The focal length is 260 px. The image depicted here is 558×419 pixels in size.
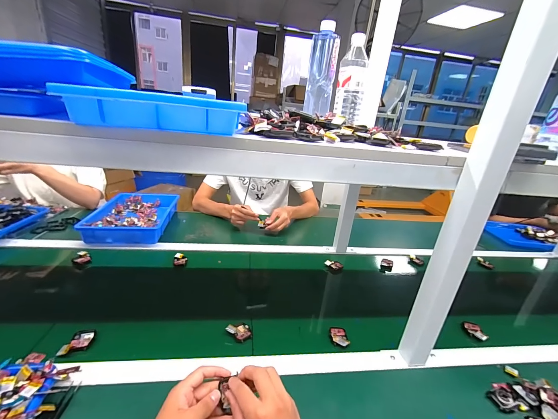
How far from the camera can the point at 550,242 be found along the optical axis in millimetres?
1063

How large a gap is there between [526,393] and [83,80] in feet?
3.27

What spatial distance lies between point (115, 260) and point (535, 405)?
3.277ft

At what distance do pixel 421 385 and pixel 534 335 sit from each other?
94.2cm

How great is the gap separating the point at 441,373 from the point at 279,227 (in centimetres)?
61.4

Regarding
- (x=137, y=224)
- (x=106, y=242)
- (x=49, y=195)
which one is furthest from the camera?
(x=49, y=195)

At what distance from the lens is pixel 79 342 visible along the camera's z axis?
0.48 metres

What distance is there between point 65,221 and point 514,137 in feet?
3.98

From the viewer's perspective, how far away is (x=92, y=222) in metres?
0.84

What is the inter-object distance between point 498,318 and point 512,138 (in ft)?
3.88

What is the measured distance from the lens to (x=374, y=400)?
1.437 ft

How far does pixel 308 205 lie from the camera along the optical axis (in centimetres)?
117.1

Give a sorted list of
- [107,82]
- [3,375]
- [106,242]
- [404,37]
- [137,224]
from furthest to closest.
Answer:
[404,37], [137,224], [106,242], [107,82], [3,375]

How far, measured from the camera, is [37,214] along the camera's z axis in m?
0.88

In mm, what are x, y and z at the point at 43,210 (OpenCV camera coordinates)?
(-825, 5, 899)

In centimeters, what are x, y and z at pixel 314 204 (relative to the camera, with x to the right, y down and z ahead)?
(16.5, -2.1, 119.5)

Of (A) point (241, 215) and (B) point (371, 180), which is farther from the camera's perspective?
(A) point (241, 215)

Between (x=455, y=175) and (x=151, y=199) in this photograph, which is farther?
(x=151, y=199)

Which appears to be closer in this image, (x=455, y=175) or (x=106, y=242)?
(x=455, y=175)

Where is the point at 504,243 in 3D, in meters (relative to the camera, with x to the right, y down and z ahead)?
(0.989, 0.150, 1.124)

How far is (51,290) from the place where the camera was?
1.09m

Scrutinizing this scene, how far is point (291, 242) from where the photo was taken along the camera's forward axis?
1.26 meters

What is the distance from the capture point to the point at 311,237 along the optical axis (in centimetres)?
127.7
